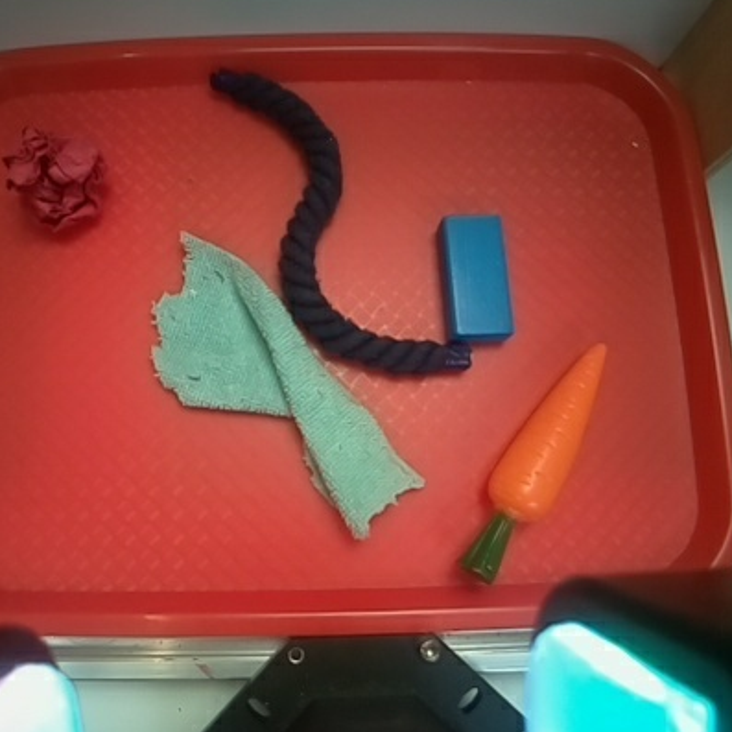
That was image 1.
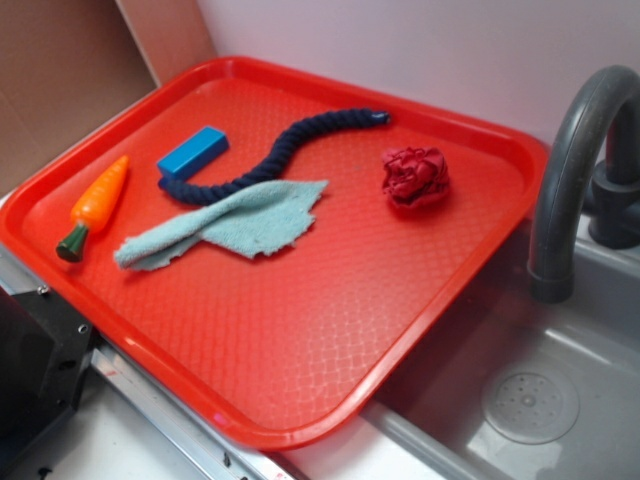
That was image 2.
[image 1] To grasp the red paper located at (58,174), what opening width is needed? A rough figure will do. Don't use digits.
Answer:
Five centimetres.
